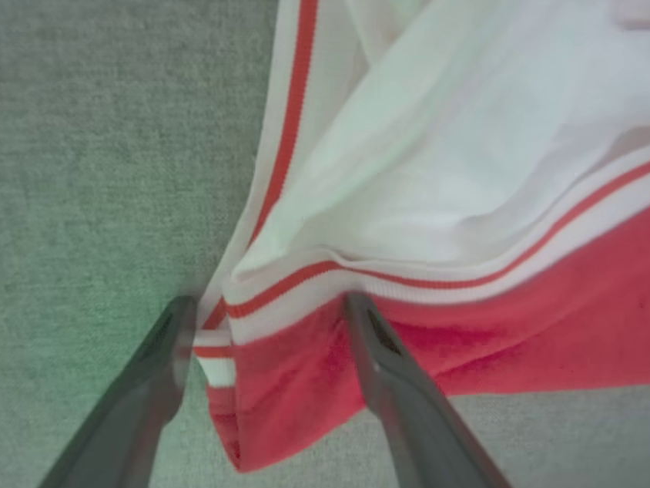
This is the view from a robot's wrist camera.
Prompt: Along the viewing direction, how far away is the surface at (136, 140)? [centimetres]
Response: 7.9 cm.

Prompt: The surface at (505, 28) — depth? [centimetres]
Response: 7.9 cm.

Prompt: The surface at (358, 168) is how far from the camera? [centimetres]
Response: 8.4 cm.

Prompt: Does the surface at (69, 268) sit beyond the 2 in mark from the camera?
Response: Yes.

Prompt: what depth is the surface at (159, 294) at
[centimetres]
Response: 9.3 cm.

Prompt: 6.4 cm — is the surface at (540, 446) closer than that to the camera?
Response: No.

